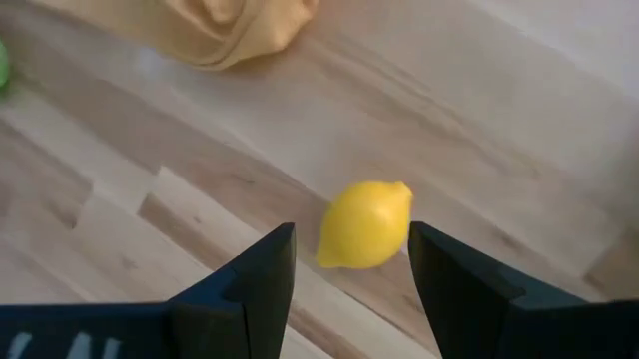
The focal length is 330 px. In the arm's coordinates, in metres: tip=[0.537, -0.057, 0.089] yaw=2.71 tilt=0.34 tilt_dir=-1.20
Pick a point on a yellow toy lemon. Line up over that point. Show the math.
Yellow toy lemon: at (366, 218)
Going straight down, the gripper lands at: (375, 207)
Gap right in the image ~ -0.004 m
Gap up in the image ~ -0.006 m
Image right, in the arm's axes = (cos(yaw), sin(yaw)) = (cos(2.71), sin(2.71)) = (-0.908, 0.418)
Image up, in the arm's axes = (-sin(yaw), cos(yaw)) = (-0.418, -0.908)
Move = gap right * image right + gap up * image up = -0.004 * (-0.908, 0.418) + (-0.006) * (-0.418, -0.908) = (0.006, 0.004) m
Target = tip + move = (0.537, -0.057) + (0.006, 0.004) = (0.543, -0.053) m
Length of the move = sqrt(0.006**2 + 0.004**2) = 0.007 m
Lined up before the move (within 0.02 m)? 0.007 < 0.02, so yes
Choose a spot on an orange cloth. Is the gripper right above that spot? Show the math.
Orange cloth: at (214, 33)
Going straight down, the gripper lands at: (375, 207)
Gap right in the image ~ -0.088 m
Gap up in the image ~ 0.089 m
Image right, in the arm's axes = (cos(yaw), sin(yaw)) = (cos(2.71), sin(2.71)) = (-0.908, 0.418)
Image up, in the arm's axes = (-sin(yaw), cos(yaw)) = (-0.418, -0.908)
Move = gap right * image right + gap up * image up = -0.088 * (-0.908, 0.418) + 0.089 * (-0.418, -0.908) = (0.043, -0.118) m
Target = tip + move = (0.537, -0.057) + (0.043, -0.118) = (0.580, -0.175) m
Length of the move = sqrt(0.043**2 + (-0.118)**2) = 0.126 m
Lined up (within 0.02 m)? 0.126 >= 0.02, so no
